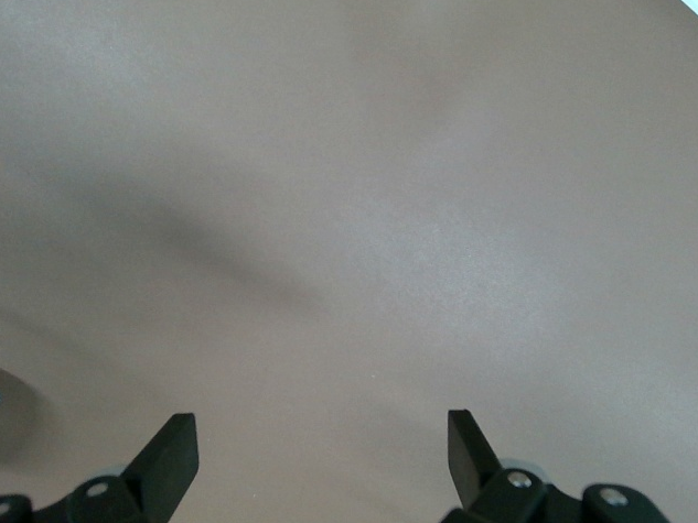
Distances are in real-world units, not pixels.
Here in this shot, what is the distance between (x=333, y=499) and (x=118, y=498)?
32.2cm

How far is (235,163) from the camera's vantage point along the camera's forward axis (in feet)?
1.099

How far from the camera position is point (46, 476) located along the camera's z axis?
1.142 feet

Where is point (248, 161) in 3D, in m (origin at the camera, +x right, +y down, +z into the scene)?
(-0.079, -0.079, 0.336)

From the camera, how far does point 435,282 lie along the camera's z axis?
14.35 inches

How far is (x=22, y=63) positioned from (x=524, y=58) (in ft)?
1.266

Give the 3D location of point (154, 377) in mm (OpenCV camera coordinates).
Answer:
(-159, 95, 348)

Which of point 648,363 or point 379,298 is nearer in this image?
point 379,298

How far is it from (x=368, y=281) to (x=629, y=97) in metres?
0.276

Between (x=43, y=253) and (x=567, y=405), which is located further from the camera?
(x=567, y=405)

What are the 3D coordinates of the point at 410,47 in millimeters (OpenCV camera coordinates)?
(49, -171, 339)

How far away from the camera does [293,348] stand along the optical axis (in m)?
0.358

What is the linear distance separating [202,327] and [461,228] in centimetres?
23.0

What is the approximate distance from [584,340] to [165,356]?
1.206 ft

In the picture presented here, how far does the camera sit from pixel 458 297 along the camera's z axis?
14.50 inches

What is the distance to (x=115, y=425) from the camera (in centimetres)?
34.9

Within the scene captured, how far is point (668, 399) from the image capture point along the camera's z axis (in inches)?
15.93

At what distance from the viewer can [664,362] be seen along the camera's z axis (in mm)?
400

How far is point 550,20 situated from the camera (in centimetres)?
34.9

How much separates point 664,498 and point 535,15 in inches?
18.52

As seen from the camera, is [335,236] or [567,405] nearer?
[335,236]
